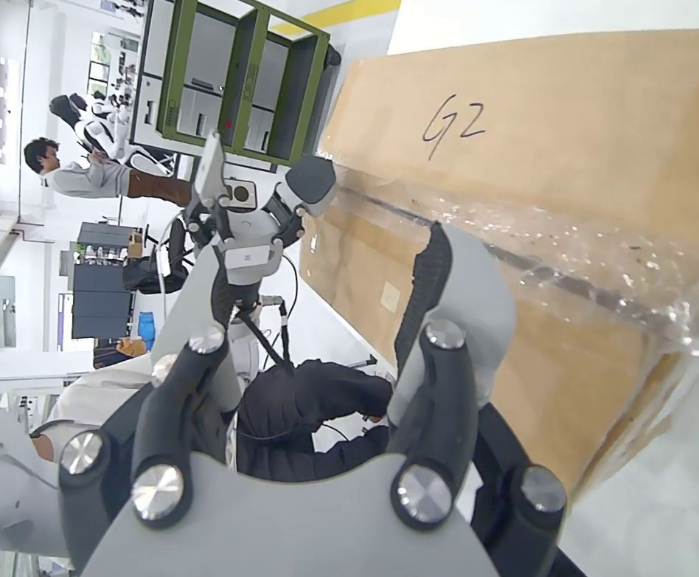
What distance separates the box at 585,119 from the camera? Reply in plain English.
Answer:
I'd estimate 0.177m.
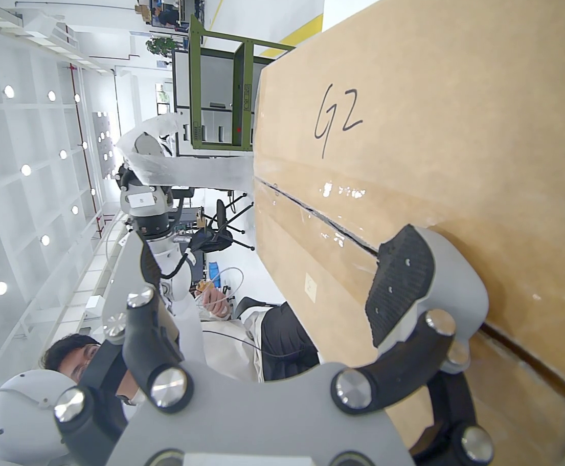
What distance separates the spot at pixel 262,330 from the camera? Reply in plain English.
Answer:
I'd estimate 0.964m.
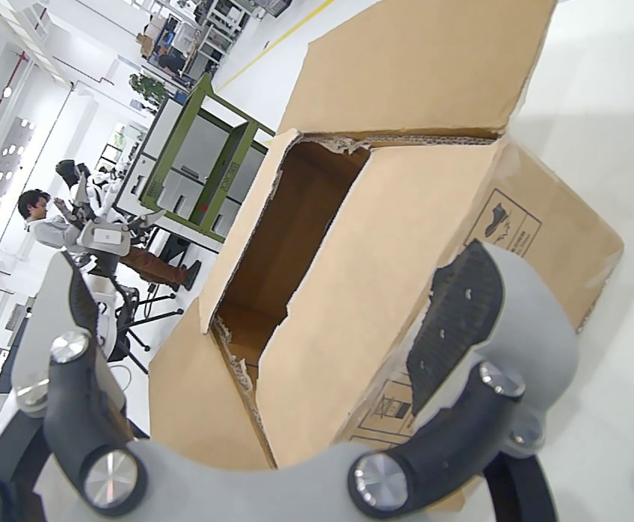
What distance separates the box at 395,272 from the camera? Reply in plain English.
Answer:
I'd estimate 0.217m.
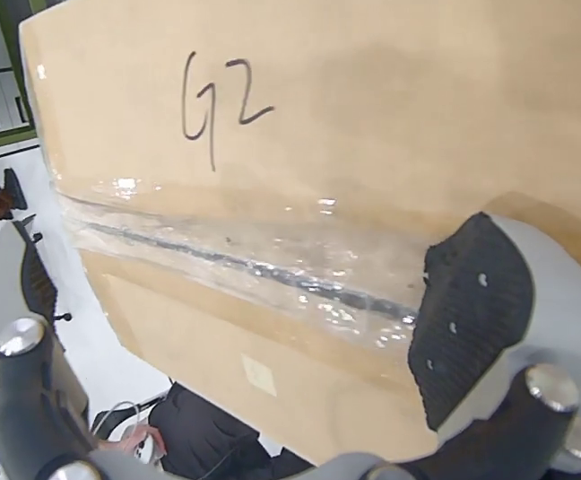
What distance separates the taped box at 411,15 from the camera? Reply in plain English.
Answer:
I'd estimate 0.106m.
